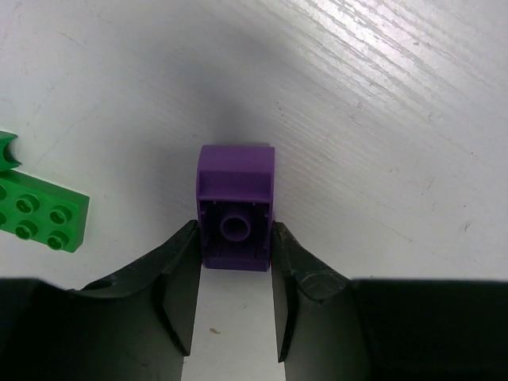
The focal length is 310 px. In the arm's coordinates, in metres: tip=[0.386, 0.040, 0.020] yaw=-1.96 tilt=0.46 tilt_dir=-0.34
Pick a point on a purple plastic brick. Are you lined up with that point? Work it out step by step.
Purple plastic brick: pixel (235, 174)
Spot straight below the gripper: (236, 228)
Offset right in the picture ≈ 0.002 m
Offset up in the picture ≈ 0.033 m
Picture right, in the arm's axes = (cos(yaw), sin(yaw)) = (cos(-1.96), sin(-1.96)) = (-0.379, -0.925)
Picture up, in the arm's axes = (-sin(yaw), cos(yaw)) = (0.925, -0.379)
Move = offset right * picture right + offset up * picture up = 0.002 * (-0.379, -0.925) + 0.033 * (0.925, -0.379) = (0.030, -0.014) m
New position = tip + move = (0.386, 0.040) + (0.030, -0.014) = (0.416, 0.026) m
Distance to move = sqrt(0.030^2 + (-0.014)^2) = 0.033 m
Lined up (within 0.02 m)? 0.033 >= 0.02, so no
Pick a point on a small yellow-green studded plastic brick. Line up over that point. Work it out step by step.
Small yellow-green studded plastic brick: pixel (43, 212)
Spot straight below the gripper: (236, 228)
Offset right in the picture ≈ -0.096 m
Offset up in the picture ≈ 0.006 m
Picture right, in the arm's axes = (cos(yaw), sin(yaw)) = (cos(-1.96), sin(-1.96)) = (-0.379, -0.925)
Picture up, in the arm's axes = (-sin(yaw), cos(yaw)) = (0.925, -0.379)
Move = offset right * picture right + offset up * picture up = -0.096 * (-0.379, -0.925) + 0.006 * (0.925, -0.379) = (0.042, 0.087) m
New position = tip + move = (0.386, 0.040) + (0.042, 0.087) = (0.428, 0.127) m
Distance to move = sqrt(0.042^2 + 0.087^2) = 0.097 m
Lined up already (within 0.02 m)? 0.097 >= 0.02, so no
